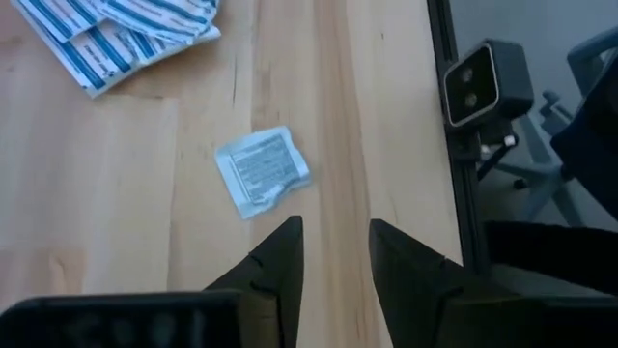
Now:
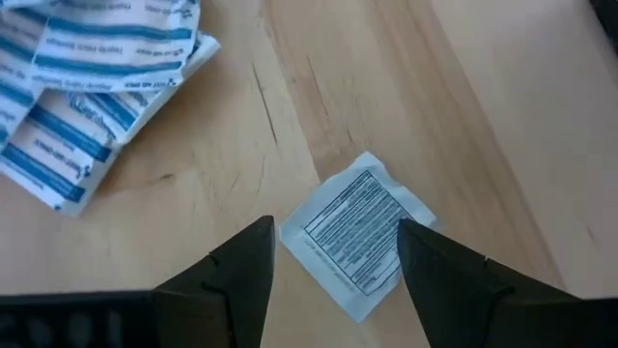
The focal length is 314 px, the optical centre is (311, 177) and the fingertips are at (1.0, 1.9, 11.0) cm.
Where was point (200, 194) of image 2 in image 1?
[175, 114]
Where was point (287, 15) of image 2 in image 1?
[267, 35]
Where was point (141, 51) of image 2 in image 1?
[173, 20]
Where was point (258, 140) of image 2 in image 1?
[222, 97]
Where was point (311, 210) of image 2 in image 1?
[239, 146]
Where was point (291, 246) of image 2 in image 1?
[219, 163]
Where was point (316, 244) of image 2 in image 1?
[234, 166]
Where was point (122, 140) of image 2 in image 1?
[142, 63]
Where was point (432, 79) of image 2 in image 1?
[337, 99]
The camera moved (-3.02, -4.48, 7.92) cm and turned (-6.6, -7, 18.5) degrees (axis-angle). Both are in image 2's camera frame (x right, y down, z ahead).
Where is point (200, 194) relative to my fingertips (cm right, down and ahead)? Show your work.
Same point in image 1: (175, 114)
Lens distortion: small
With the camera's turn undone = (175, 114) rotated by (6.6, 7, -18.5) degrees = (198, 120)
Parallax in y = 120 - 194 = -74 px
Pixels from centre = 120 - 177 = -57 px
Depth = (focal length × move down - pixels from centre × move ahead) / parallax = (314 × (-4.48) - (-57) × 7.92) / (-74) = (-1406.72 - (-451.44)) / (-74) = -955.28 / (-74) = 12.9 cm
Right of the camera = (x - centre x) × depth / focal length = (200 - 311) × 12.9 / 314 = -4.6 cm
Down from the camera = (y - centre y) × depth / focal length = (194 - 177) × 12.9 / 314 = 0.7 cm
From the fingertips = (right, down, depth) - fingertips = (-4.6, 0.7, 12.9) - (1.0, 1.9, 11.0) = (-5.6, -1.2, 1.9) cm
If I closed now, would that point be between the fingertips? no
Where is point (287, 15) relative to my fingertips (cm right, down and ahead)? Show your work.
Same point in image 1: (267, 35)
Lens distortion: small
With the camera's turn undone = (267, 35) rotated by (6.6, 7, -18.5) degrees = (253, 9)
Parallax in x = 253 - 287 = -34 px
Pixels from centre = 253 - 311 = -58 px
Depth = (focal length × move right - pixels from centre × move ahead) / parallax = (314 × (-3.02) - (-58) × 7.92) / (-34) = (-948.28 - (-459.36)) / (-34) = -488.92 / (-34) = 14.4 cm
Right of the camera = (x - centre x) × depth / focal length = (287 - 311) × 14.4 / 314 = -1.1 cm
Down from the camera = (y - centre y) × depth / focal length = (15 - 177) × 14.4 / 314 = -7.4 cm
From the fingertips = (right, down, depth) - fingertips = (-1.1, -7.4, 14.4) - (1.0, 1.9, 11.0) = (-2.1, -9.3, 3.4) cm
If I closed now, would that point be between the fingertips? no
